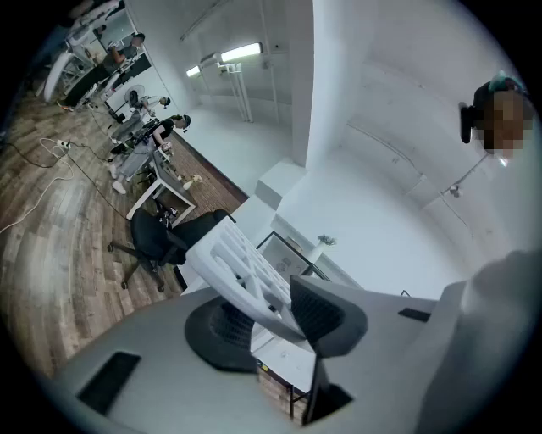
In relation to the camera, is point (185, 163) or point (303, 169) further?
point (185, 163)

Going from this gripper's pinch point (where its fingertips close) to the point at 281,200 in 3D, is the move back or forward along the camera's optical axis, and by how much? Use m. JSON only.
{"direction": "forward", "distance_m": 1.251}

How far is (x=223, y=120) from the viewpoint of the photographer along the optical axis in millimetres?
2576

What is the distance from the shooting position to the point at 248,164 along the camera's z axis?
1.865 metres

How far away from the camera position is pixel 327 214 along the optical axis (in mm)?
1410

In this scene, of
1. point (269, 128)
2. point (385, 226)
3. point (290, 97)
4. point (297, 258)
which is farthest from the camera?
point (269, 128)

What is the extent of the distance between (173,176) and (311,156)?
206.5 centimetres

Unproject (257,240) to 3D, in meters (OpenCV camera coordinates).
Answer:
(-0.176, 0.297, 1.476)

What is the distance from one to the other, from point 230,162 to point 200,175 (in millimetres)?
661

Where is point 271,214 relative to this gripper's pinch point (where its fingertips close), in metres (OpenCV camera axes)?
(-0.014, -0.065, 1.336)

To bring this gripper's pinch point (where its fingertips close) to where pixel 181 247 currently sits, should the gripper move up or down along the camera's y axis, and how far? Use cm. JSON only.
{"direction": "down", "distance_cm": 18.3}

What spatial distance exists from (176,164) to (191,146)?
0.528 m

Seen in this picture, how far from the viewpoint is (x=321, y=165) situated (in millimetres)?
1694

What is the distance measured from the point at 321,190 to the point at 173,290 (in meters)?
2.082

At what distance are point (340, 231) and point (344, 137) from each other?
149.0 cm

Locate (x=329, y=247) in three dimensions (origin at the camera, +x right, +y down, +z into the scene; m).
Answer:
(0.602, 0.338, 1.262)

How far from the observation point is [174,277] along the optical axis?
1.212 m

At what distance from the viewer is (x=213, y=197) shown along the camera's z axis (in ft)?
6.076

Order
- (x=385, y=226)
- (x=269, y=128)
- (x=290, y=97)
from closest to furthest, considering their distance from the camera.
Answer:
(x=385, y=226), (x=290, y=97), (x=269, y=128)

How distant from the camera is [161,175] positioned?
125.9 centimetres

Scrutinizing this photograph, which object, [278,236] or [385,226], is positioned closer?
[278,236]

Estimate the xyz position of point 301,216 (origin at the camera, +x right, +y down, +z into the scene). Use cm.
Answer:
(33.1, 1.7, 142.9)

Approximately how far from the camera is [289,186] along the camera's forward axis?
4.551ft

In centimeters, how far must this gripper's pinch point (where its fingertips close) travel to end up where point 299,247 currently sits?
85.4

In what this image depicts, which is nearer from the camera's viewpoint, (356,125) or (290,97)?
(356,125)

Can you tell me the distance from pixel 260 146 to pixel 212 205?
1260 millimetres

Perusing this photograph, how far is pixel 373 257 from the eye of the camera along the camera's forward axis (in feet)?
3.801
